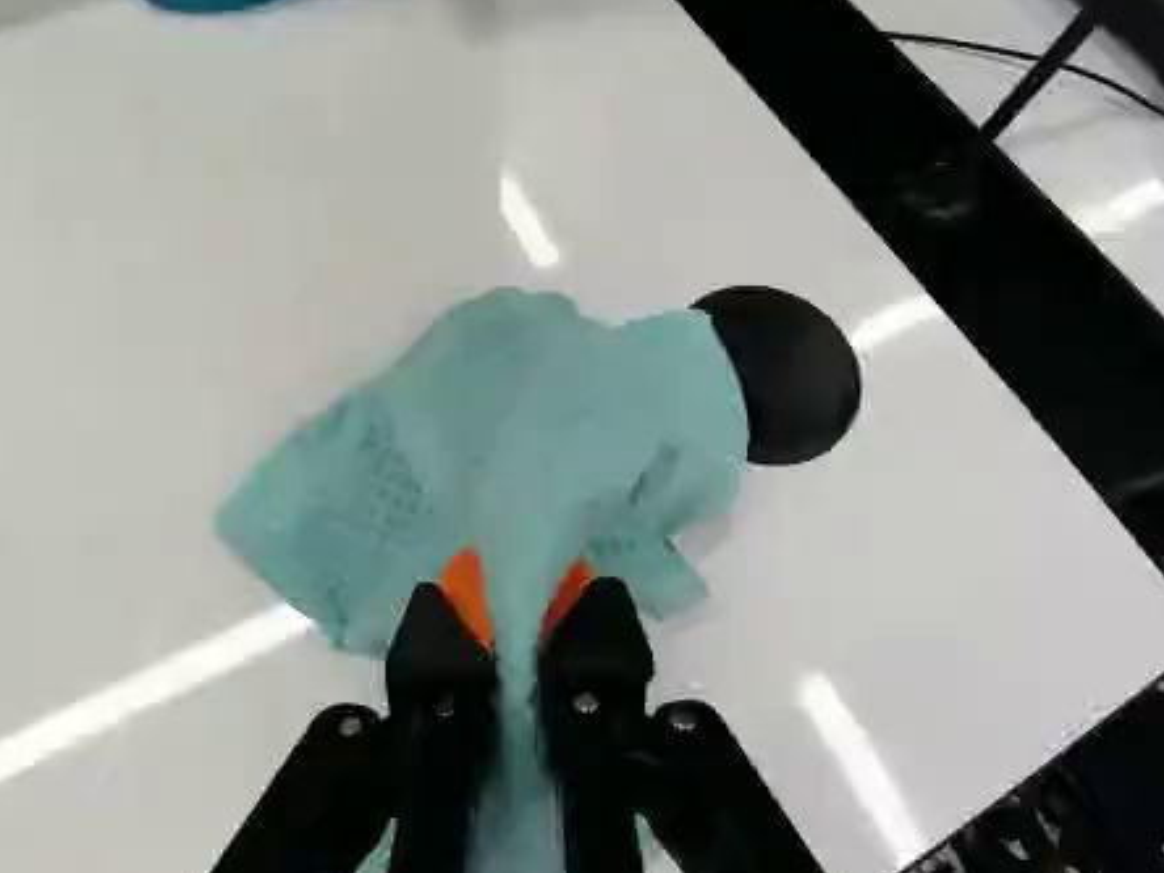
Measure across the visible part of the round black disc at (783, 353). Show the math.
Real size ≈ 8.5 cm
Endpoints: (761, 287), (819, 455)
Size in pixels = sqrt((819 - 761)^2 + (455 - 287)^2) = 178 px
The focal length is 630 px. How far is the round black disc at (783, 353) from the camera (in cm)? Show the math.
Distance = focal length * real size / size in pixels = 630 * 8.5 / 178 = 30.1 cm
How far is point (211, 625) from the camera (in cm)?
24.3
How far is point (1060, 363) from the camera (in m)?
0.342
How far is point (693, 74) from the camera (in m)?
0.345
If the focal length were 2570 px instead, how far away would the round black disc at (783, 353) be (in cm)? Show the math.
Distance = focal length * real size / size in pixels = 2570 * 8.5 / 178 = 122.7 cm
